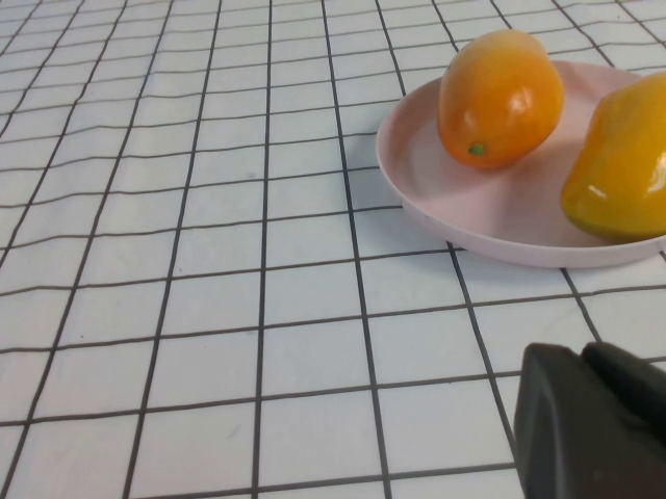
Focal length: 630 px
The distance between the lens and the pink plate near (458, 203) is 34.3 cm.
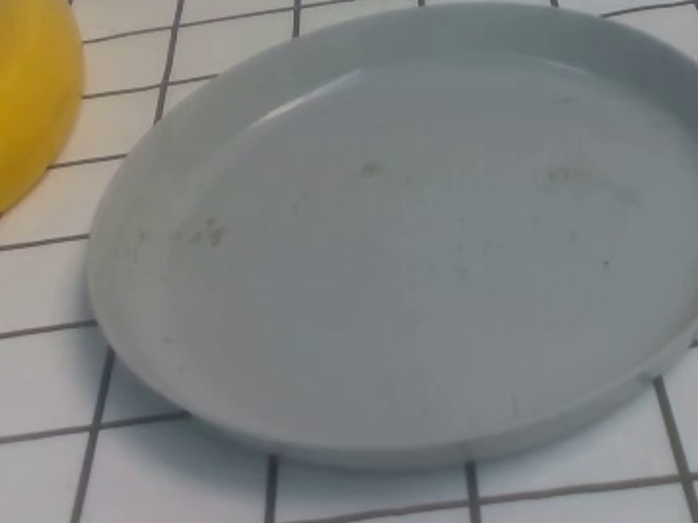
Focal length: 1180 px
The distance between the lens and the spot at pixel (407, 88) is 40.9 cm.
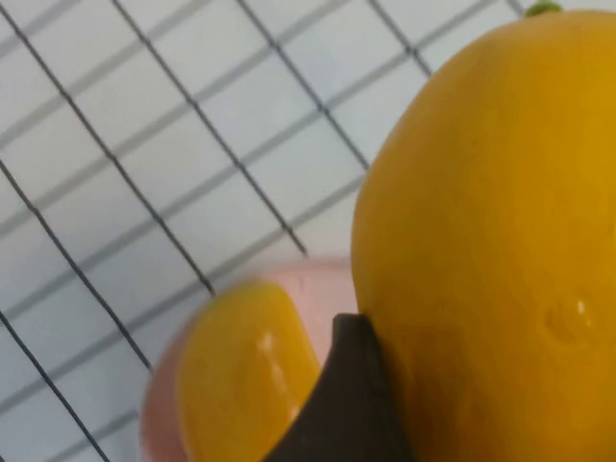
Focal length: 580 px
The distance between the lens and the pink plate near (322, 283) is 26.8 cm.
